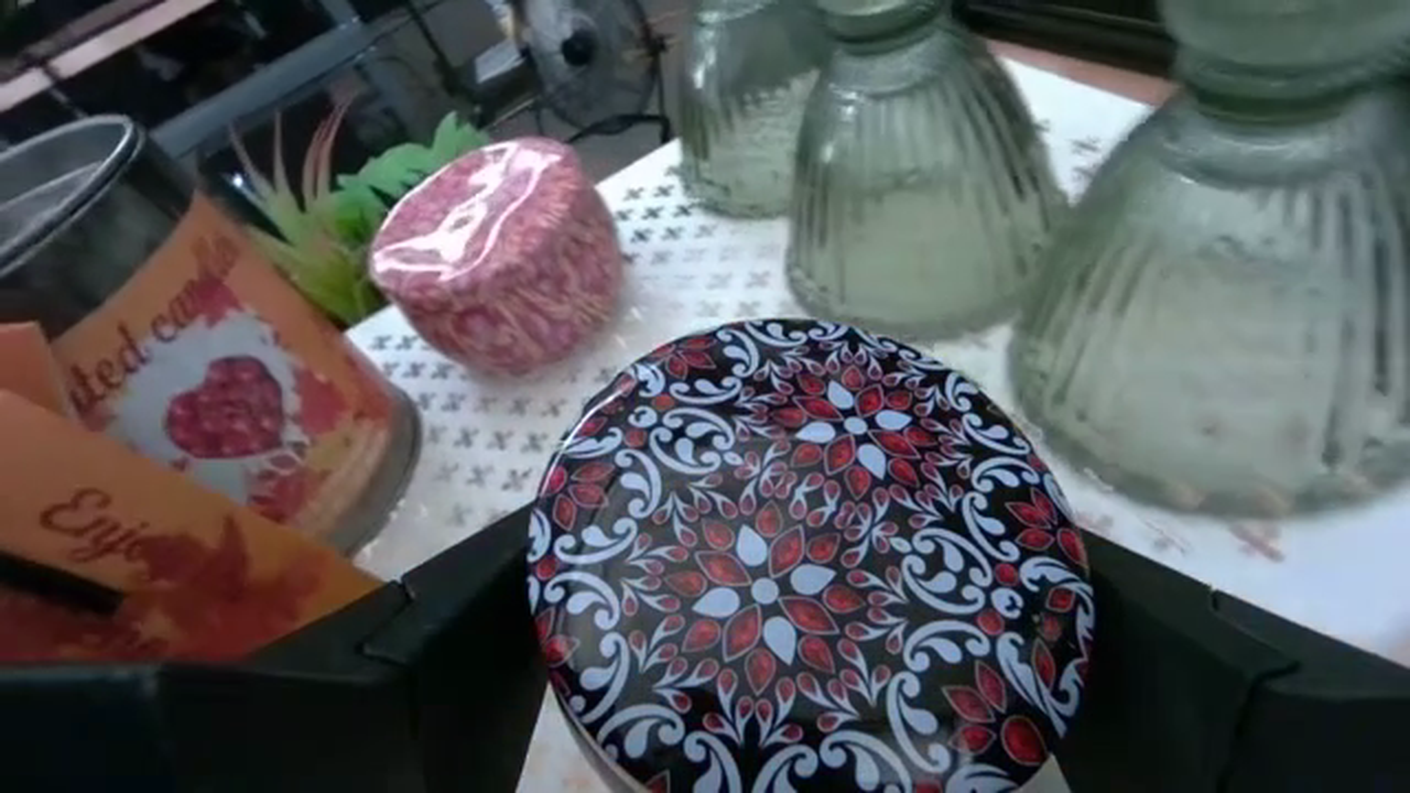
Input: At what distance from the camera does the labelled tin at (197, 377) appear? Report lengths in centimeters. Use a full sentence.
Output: From where the picture was taken, the labelled tin at (197, 377) is about 13.9 cm away.
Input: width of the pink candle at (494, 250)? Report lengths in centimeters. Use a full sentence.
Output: Measured across, the pink candle at (494, 250) comes to 5.9 cm.
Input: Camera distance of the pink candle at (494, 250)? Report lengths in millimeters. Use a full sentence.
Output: The distance from the camera to the pink candle at (494, 250) is 170 mm.
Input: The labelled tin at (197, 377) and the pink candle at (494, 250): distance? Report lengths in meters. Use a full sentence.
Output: distance from the labelled tin at (197, 377) to the pink candle at (494, 250) is roughly 0.066 m
